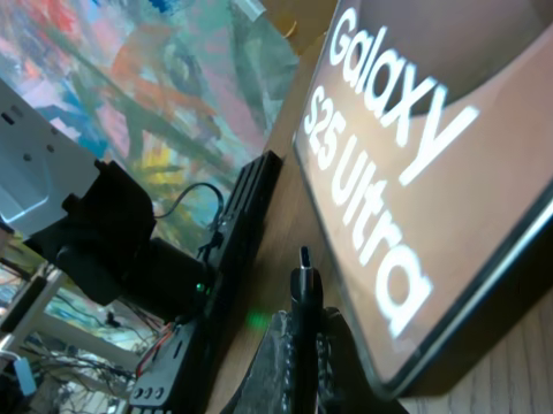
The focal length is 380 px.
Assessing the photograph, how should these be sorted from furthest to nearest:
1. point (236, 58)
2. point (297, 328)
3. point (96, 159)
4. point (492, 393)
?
point (236, 58), point (96, 159), point (492, 393), point (297, 328)

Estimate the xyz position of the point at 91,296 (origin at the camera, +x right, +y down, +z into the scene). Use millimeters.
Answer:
(-151, 73, 314)

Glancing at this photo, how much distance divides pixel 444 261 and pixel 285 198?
372 mm

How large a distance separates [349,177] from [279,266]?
0.279 metres

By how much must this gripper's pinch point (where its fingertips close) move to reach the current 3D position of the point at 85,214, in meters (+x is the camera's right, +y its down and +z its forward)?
(-0.148, -0.029, 0.193)

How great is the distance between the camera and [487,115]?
3.8 cm

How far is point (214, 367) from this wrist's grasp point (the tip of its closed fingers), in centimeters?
25.1

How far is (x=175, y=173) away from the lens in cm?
119.9

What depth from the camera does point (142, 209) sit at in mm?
322

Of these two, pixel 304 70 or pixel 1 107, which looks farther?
pixel 304 70

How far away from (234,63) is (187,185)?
503 mm

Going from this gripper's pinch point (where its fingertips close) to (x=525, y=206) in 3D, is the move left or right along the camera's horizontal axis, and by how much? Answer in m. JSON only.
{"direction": "right", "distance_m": 0.018}

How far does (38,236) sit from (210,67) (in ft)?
2.265

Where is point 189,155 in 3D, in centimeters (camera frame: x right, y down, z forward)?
(-25.5, -15.2, 112.0)

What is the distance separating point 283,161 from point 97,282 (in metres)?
0.258

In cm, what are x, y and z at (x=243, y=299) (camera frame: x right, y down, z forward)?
(-3.0, 8.6, 35.0)

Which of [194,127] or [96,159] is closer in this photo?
[96,159]

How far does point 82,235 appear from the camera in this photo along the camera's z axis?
287 millimetres

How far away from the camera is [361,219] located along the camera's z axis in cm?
6.0

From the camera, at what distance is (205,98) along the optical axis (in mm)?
942

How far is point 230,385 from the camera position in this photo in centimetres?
28.7

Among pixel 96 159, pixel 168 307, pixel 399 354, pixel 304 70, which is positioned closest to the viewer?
pixel 399 354

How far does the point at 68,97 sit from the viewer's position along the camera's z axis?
106.6cm

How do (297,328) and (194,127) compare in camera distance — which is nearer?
(297,328)

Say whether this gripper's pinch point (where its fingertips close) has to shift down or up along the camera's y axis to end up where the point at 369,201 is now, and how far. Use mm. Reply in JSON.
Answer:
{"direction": "up", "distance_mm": 35}

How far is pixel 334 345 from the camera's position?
73 millimetres

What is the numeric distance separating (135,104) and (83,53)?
0.163 metres
